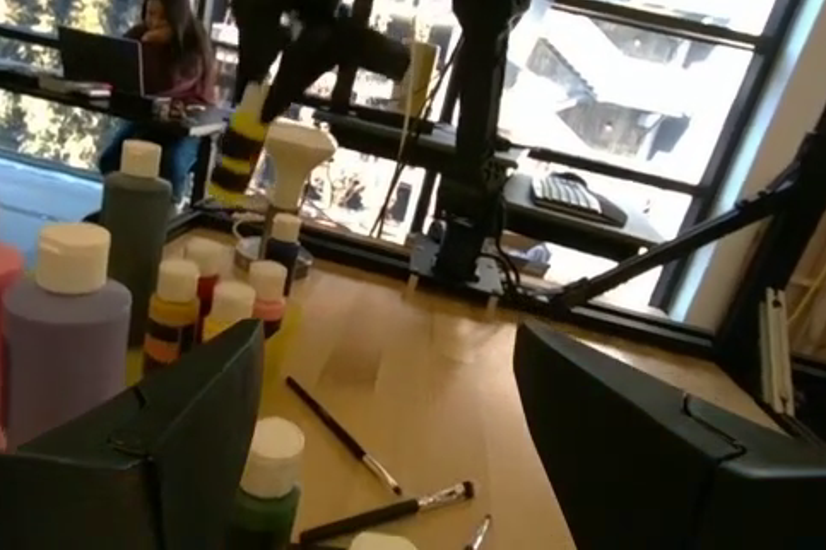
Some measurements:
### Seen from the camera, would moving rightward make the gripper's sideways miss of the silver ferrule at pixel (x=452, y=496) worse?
No

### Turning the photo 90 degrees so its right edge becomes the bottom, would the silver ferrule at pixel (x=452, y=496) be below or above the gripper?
Below

